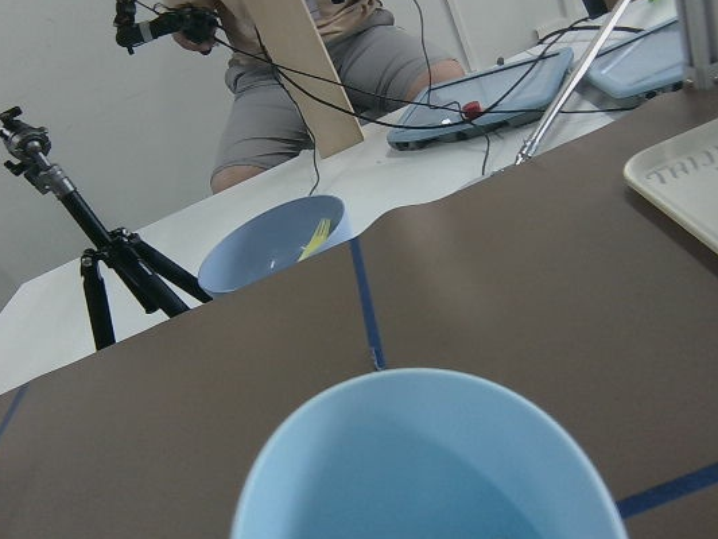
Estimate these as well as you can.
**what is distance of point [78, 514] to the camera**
476mm

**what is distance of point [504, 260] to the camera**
505mm

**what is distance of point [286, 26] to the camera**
1100mm

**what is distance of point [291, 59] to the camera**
1125mm

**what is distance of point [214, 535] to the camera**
398mm

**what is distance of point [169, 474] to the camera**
468mm

